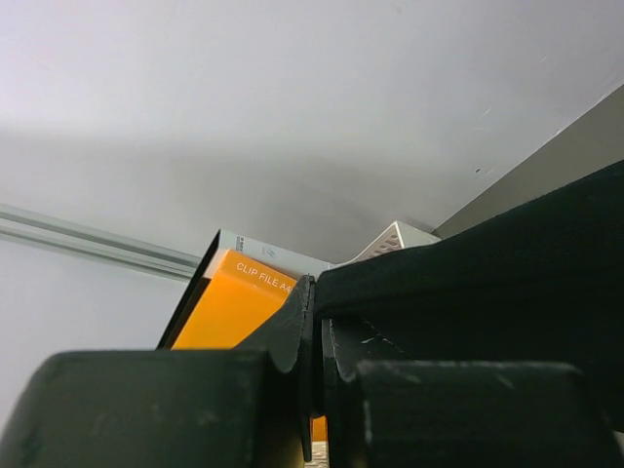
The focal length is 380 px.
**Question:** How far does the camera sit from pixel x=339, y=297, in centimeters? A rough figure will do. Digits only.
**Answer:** 11

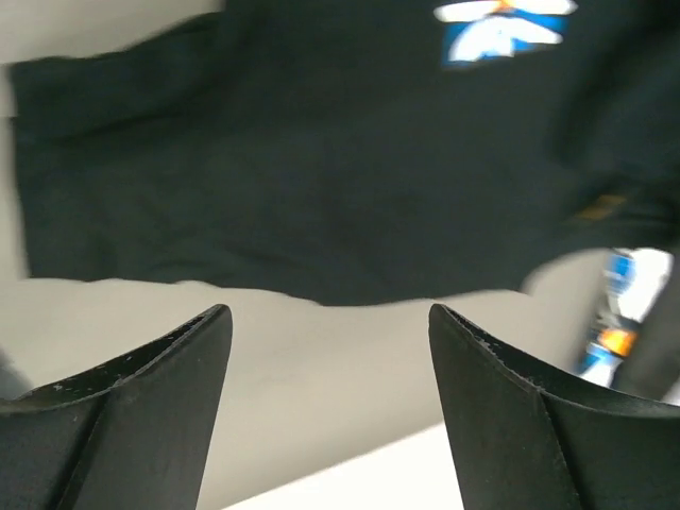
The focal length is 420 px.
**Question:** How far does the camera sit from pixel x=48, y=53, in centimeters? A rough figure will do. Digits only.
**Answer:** 19

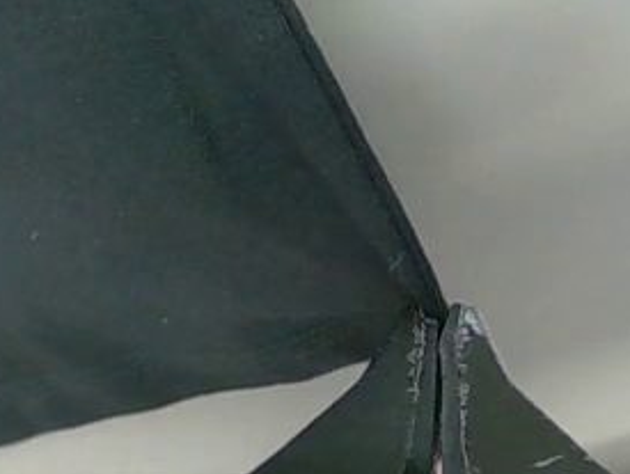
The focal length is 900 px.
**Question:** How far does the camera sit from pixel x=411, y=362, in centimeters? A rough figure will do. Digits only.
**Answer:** 12

